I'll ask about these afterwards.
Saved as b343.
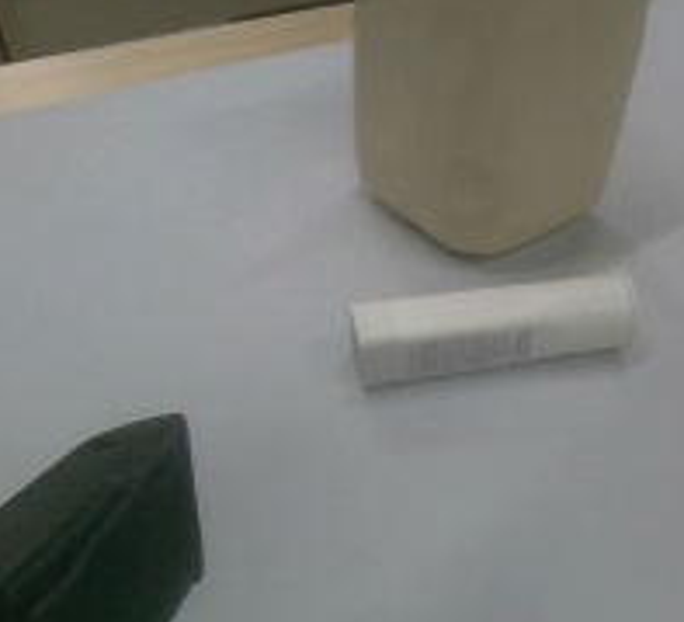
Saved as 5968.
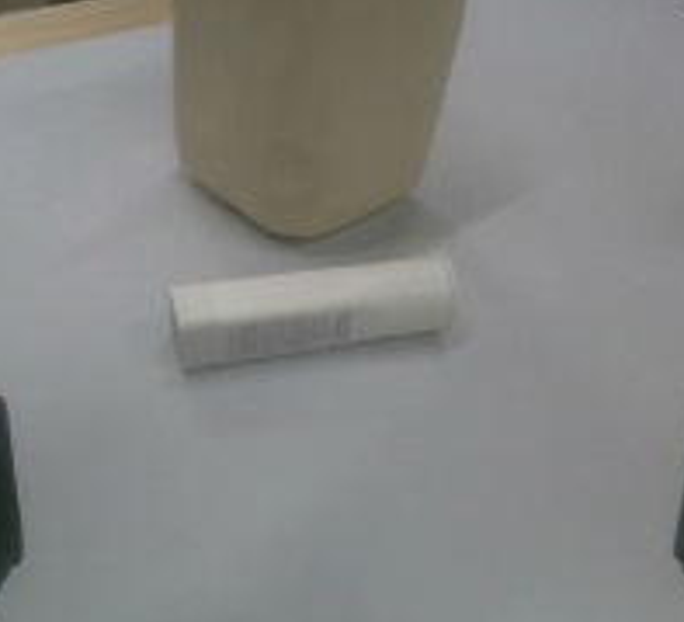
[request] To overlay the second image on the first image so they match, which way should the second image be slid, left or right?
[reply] right
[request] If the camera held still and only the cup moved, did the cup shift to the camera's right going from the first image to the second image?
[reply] no
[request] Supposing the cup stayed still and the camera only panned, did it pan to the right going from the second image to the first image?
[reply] no
